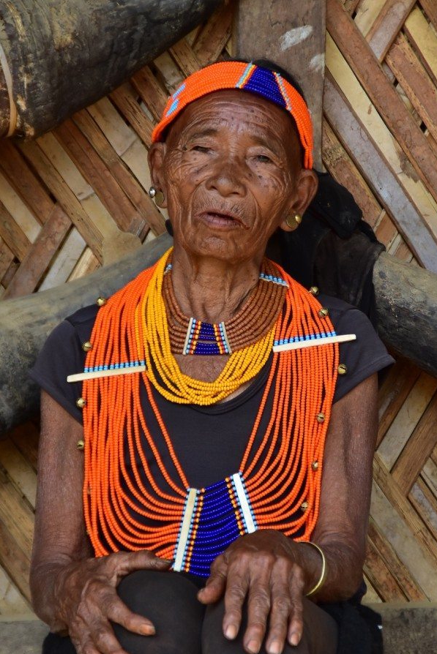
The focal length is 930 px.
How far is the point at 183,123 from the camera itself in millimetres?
2300

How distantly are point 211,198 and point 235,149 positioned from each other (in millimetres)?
152

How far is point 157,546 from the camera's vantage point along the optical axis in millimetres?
2028

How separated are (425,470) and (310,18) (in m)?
1.54

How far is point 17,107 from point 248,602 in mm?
1637

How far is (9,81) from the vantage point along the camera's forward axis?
261 cm

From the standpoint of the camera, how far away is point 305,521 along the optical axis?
6.71 feet

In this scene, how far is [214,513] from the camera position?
6.67 ft

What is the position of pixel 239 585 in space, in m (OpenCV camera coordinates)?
(0.04, 0.46, 1.65)

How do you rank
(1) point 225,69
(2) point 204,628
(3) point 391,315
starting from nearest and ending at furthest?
(2) point 204,628
(1) point 225,69
(3) point 391,315

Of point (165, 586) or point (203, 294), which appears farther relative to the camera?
point (203, 294)

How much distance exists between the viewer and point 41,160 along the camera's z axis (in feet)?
9.87

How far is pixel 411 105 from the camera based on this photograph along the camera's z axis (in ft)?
10.3

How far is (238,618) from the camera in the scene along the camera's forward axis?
1602 millimetres

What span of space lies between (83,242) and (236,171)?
99cm

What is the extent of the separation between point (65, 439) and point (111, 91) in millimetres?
1310

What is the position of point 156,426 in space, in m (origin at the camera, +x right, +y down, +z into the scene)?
(-0.14, 0.23, 2.15)

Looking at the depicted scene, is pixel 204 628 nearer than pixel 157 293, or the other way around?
pixel 204 628

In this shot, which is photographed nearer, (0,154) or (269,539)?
(269,539)

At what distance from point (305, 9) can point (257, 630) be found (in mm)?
2153

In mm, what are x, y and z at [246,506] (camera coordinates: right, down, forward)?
(61, 396, 2034)

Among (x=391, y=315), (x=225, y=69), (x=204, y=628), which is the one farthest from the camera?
(x=391, y=315)

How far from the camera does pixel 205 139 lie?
2.22m
